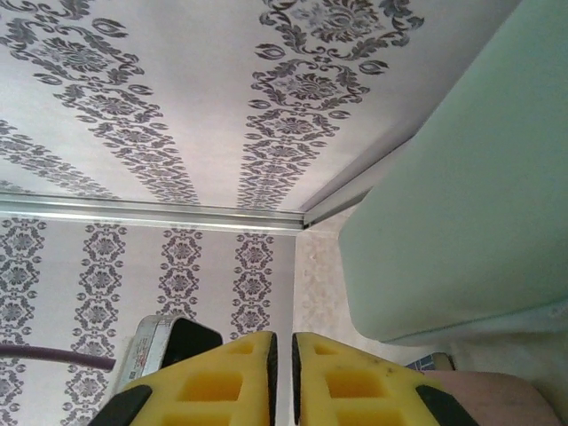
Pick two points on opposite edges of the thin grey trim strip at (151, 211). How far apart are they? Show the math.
Real size ≈ 3.9 cm
Edge pixels: (150, 225), (152, 204)
Size in the image = √((152 - 150)² + (225 - 204)²) = 21 px
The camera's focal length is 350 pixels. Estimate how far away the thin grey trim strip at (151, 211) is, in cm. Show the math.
Distance = focal length × real size / size in the image = 350 × 3.9 / 21 = 65.0 cm
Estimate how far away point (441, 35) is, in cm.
15.4
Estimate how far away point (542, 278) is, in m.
0.079
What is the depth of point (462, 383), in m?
0.121
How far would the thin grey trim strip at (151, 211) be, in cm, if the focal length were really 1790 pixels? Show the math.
Distance = focal length × real size / size in the image = 1790 × 3.9 / 21 = 332.4 cm
